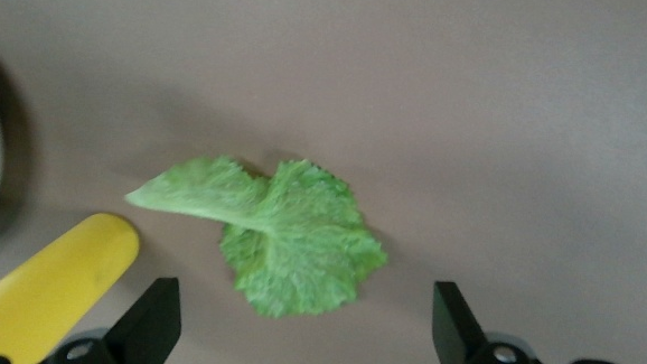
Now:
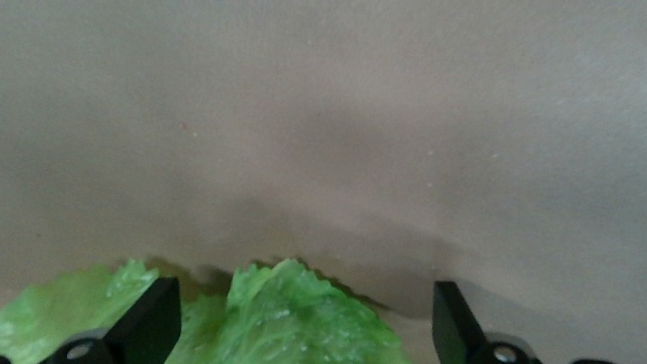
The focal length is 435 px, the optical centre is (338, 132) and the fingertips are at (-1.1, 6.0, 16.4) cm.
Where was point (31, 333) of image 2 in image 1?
[178, 186]
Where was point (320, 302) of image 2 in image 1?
[317, 183]
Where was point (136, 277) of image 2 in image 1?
[224, 164]
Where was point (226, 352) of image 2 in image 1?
[273, 202]
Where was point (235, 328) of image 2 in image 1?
[278, 190]
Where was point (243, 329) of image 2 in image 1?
[280, 192]
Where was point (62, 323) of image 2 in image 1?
[191, 183]
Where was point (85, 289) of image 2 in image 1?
[199, 167]
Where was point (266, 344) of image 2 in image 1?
[290, 202]
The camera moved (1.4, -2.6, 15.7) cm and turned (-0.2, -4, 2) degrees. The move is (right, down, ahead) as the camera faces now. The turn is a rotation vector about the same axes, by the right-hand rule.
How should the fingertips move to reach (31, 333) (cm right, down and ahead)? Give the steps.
In image 1: (178, 186)
Lens distortion: small
Corrected for the turn = (178, 186) rotated by (0.2, 4, -2) degrees = (214, 188)
Disparity in x = 214 - 31 = 183 px
Pixels from centre = 214 - 338 = -124 px
Depth = (focal length * move right - pixels from centre * move ahead) / disparity = (435 * 1.4 - (-124) * 15.7) / 183 = (609 - (-1946.8)) / 183 = 2555.8 / 183 = 14.0 cm
Right of the camera = (x - centre x) * depth / focal length = (31 - 338) * 14.0 / 435 = -9.9 cm
Down from the camera = (y - centre y) * depth / focal length = (333 - 132) * 14.0 / 435 = 6.5 cm
From the fingertips = (right, down, depth) - fingertips = (-9.9, 6.5, 14.0) - (-1.1, 6.0, 16.4) = (-8.8, 0.5, -2.4) cm
Between the fingers? no
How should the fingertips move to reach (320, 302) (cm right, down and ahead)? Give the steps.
In image 1: (317, 183)
Lens distortion: small
Corrected for the turn = (317, 183) rotated by (0.2, 4, -2) degrees = (349, 182)
Disparity in y = 182 - 302 = -120 px
Pixels from centre = 182 - 132 = 50 px
Depth = (focal length * move down - pixels from centre * move ahead) / disparity = (435 * (-2.6) - 50 * 15.7) / (-120) = (-1131 - 785) / (-120) = -1916 / (-120) = 16.0 cm
Right of the camera = (x - centre x) * depth / focal length = (320 - 338) * 16.0 / 435 = -0.7 cm
Down from the camera = (y - centre y) * depth / focal length = (302 - 132) * 16.0 / 435 = 6.3 cm
From the fingertips = (right, down, depth) - fingertips = (-0.7, 6.3, 16.0) - (-1.1, 6.0, 16.4) = (0.4, 0.3, -0.4) cm
Between the fingers? yes
